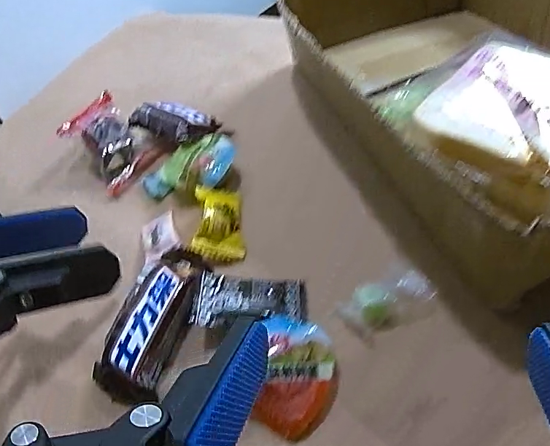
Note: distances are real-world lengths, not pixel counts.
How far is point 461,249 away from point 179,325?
0.427 ft

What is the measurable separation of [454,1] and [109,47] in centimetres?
37.3

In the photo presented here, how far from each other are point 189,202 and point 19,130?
27.2 centimetres

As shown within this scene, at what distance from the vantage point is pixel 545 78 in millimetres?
199

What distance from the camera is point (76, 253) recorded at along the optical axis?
15.0 centimetres

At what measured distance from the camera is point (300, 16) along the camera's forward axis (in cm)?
31.0

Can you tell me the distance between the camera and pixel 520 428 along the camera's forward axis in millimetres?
141

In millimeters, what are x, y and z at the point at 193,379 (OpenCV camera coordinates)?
(-19, 34, 94)

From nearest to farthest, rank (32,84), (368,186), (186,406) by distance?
(186,406), (368,186), (32,84)

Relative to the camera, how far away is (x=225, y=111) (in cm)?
31.7

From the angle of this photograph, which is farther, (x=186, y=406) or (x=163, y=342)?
(x=163, y=342)

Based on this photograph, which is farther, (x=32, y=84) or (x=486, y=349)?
(x=32, y=84)

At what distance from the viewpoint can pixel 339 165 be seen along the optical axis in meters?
0.26

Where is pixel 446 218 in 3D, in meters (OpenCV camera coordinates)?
(0.068, -0.001, 0.169)

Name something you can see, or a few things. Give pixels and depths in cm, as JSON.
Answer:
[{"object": "orange packet", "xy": [301, 388], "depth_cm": 16.5}, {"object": "half-filled cardboard box", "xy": [538, 232], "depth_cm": 12.4}]

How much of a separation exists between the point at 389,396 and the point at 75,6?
52.8cm

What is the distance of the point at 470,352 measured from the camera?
167 mm

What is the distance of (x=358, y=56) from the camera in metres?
0.31
